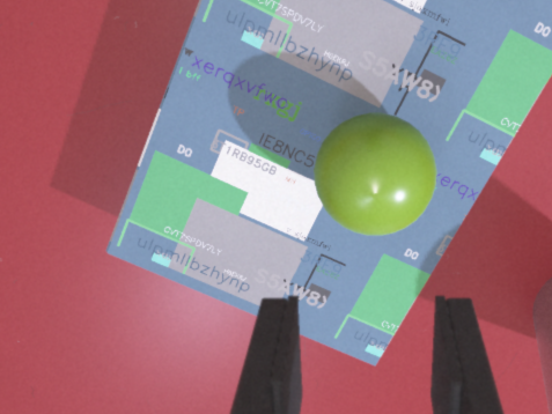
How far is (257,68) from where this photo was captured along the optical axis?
0.249 m

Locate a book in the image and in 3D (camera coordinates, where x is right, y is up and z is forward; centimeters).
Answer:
(321,71), at (1.7, 4.9, 24.6)

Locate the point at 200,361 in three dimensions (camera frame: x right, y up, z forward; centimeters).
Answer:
(-3.7, -7.6, 33.7)

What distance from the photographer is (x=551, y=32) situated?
0.755ft

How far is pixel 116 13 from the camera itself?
10.99 inches

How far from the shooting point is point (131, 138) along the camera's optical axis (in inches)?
11.74

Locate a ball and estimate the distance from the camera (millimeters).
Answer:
(375, 174), 214 millimeters

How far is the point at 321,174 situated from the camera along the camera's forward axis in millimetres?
227

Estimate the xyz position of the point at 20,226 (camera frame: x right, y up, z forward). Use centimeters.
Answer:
(-11.4, -0.9, 32.1)

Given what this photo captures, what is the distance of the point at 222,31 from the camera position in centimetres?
24.5

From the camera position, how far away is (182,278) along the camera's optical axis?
0.285 meters

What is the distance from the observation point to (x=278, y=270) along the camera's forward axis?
0.278 metres

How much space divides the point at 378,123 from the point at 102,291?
0.562ft
